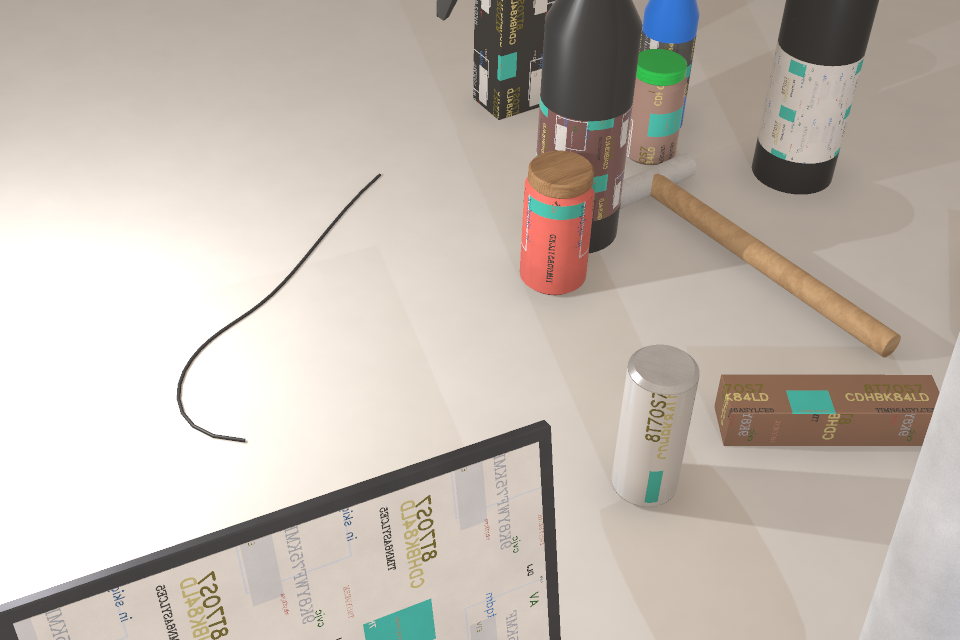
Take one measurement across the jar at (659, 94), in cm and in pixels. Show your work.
True size ≈ 12.3 cm
Opposite edges: (651, 164), (665, 50)
Size in pixels = sqrt((665 - 651)^2 + (164 - 50)^2) = 115 px
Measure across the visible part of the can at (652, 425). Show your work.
True size ≈ 5.1 cm
Opposite edges: (620, 419), (687, 432)
Size in pixels = sqrt((687 - 620)^2 + (432 - 419)^2) = 68 px
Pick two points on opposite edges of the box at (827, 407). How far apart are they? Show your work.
True size ≈ 5.9 cm
Opposite edges: (827, 375), (827, 445)
Size in pixels = 445 - 375 = 70 px
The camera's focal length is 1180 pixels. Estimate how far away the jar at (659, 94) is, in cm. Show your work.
Depth = focal length * true size / size in pixels = 1180 * 12.3 / 115 = 126.2 cm
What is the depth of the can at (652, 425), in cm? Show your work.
Depth = focal length * true size / size in pixels = 1180 * 5.1 / 68 = 88.5 cm
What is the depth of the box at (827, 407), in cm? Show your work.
Depth = focal length * true size / size in pixels = 1180 * 5.9 / 70 = 99.5 cm
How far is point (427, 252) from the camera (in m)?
1.186
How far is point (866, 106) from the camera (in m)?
1.419
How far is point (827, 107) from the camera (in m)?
1.206
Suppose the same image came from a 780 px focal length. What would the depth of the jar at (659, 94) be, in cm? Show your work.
Depth = focal length * true size / size in pixels = 780 * 12.3 / 115 = 83.4 cm
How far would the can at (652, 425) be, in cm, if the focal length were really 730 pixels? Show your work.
Depth = focal length * true size / size in pixels = 730 * 5.1 / 68 = 54.7 cm
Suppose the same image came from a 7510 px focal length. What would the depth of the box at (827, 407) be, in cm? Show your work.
Depth = focal length * true size / size in pixels = 7510 * 5.9 / 70 = 633.0 cm
